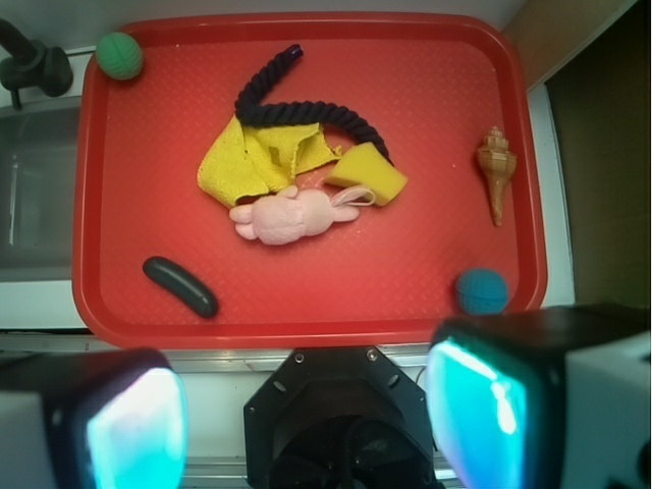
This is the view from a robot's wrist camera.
The displacement taking the seashell @ (497, 167) to the pink plush @ (289, 217), expressed in the camera's left/right, up/down and forward/back, is 6.9 inches to the left, 1.8 inches down and 1.0 inches back.
For the green ball @ (119, 55) to get to the yellow sponge, it must be dragged across the image to the right.
Along the image's vertical axis, the green ball @ (119, 55) is displaced from the dark teal capsule in this direction: up.
